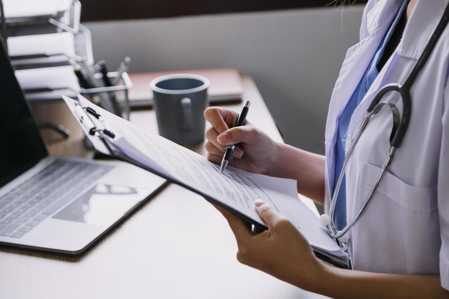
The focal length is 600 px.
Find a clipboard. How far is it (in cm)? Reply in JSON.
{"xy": [110, 150], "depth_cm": 50.7}
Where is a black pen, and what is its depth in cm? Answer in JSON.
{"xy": [232, 146], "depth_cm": 66.6}
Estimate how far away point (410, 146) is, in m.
0.56
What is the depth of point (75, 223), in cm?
66.5
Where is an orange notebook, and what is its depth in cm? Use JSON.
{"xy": [216, 90], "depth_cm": 100.0}
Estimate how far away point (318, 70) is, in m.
1.18
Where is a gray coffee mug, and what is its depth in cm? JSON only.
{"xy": [181, 106], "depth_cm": 83.3}
